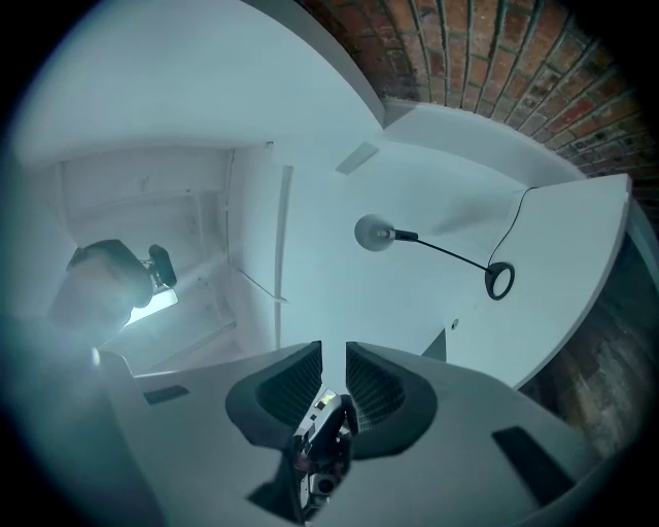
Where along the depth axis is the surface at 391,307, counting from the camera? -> 877 millimeters or so.
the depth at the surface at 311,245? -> About 1069 millimeters from the camera.
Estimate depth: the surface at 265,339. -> Roughly 1944 millimeters.
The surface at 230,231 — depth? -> The depth is 1558 millimeters.
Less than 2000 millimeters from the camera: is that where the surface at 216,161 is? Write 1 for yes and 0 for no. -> 1
